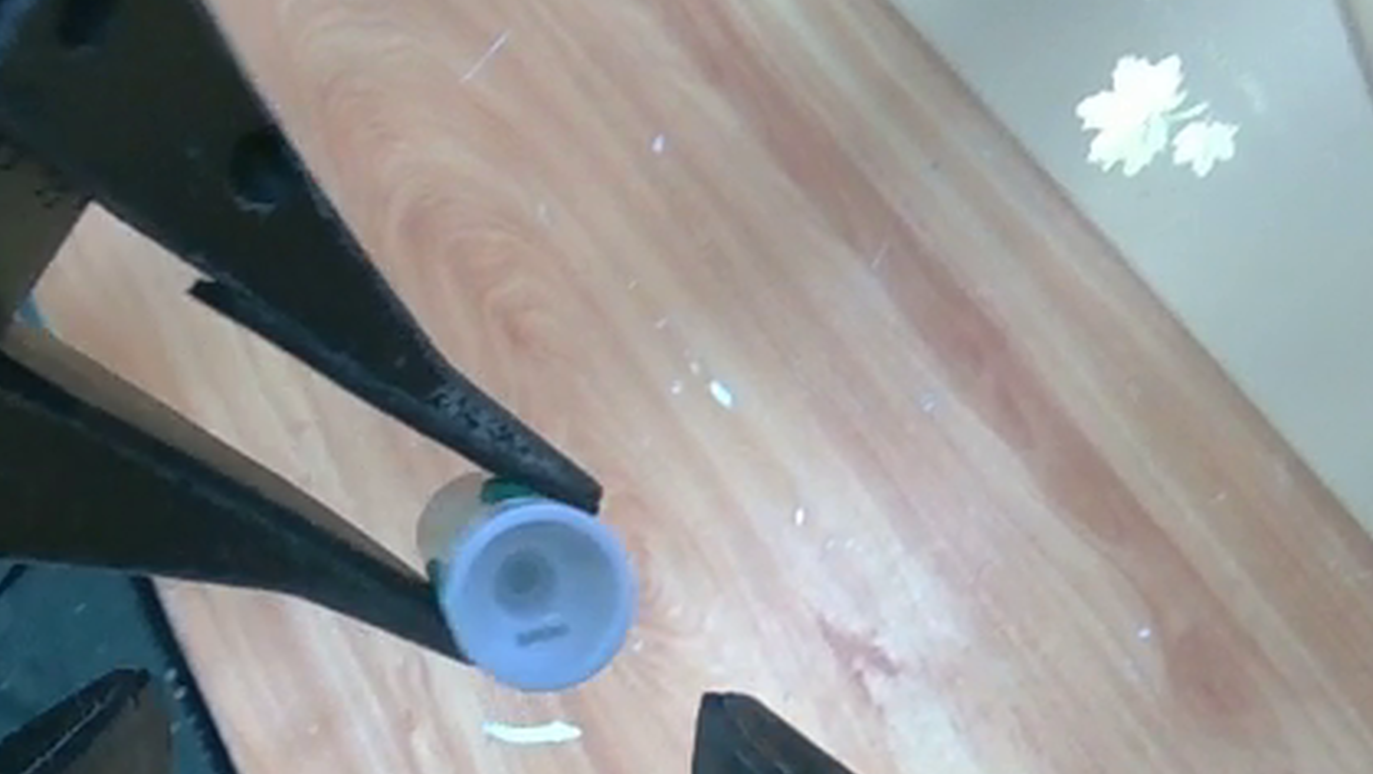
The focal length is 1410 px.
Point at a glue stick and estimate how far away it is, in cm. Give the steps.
Position in the image: (532, 588)
Opposite edges: (488, 673), (553, 501)
Size in the image = √((553 − 488)² + (673 − 501)²) = 184 px
Real size ≈ 1.9 cm
Distance = focal length × real size ÷ size in the image = 1410 × 1.9 ÷ 184 = 14.6 cm
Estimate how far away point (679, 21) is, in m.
0.368
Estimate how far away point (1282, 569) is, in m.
0.272
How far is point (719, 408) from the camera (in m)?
0.355
